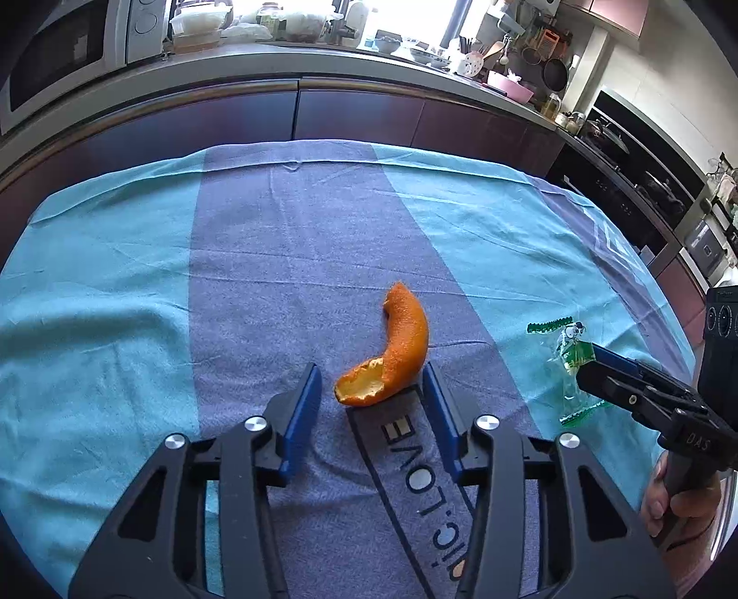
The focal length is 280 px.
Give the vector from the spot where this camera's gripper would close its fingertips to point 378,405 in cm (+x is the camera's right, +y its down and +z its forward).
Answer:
(0.3, 1.6, -0.4)

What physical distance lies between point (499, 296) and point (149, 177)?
305mm

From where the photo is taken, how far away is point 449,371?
147mm

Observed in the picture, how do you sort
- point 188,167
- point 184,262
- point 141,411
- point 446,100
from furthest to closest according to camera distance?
point 446,100, point 188,167, point 184,262, point 141,411

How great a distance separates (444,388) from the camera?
97 mm

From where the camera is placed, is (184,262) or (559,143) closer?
(184,262)

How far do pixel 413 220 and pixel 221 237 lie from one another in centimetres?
14.5

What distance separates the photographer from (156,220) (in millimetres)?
157

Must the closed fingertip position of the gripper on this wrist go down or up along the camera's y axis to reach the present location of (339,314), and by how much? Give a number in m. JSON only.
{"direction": "up", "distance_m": 0.026}

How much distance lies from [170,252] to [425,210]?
0.20 m

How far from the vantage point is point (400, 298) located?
5.59 inches

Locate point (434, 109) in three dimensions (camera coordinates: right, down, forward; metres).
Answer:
(0.164, -0.496, 0.615)

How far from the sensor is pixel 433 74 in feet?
1.70

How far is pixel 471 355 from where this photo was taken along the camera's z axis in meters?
0.16

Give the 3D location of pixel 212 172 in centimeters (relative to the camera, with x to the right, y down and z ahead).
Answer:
(-13.7, -10.8, 19.9)

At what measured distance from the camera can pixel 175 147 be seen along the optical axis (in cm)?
33.9

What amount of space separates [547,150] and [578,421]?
1.55 metres

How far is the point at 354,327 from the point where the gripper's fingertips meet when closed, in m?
0.03

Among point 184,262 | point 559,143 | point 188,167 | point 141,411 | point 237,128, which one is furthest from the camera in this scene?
point 559,143

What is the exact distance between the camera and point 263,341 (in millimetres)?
131

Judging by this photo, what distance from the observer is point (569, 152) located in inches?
41.65

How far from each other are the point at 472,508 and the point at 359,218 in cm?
20.0

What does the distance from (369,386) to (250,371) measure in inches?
2.21

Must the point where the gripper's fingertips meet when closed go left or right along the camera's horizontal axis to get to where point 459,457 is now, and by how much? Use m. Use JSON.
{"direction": "right", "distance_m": 0.025}

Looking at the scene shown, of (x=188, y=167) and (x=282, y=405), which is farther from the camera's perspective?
(x=188, y=167)

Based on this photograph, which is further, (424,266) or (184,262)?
(424,266)

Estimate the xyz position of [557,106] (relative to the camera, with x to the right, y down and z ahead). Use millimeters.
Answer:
(1161, -1204, 1188)
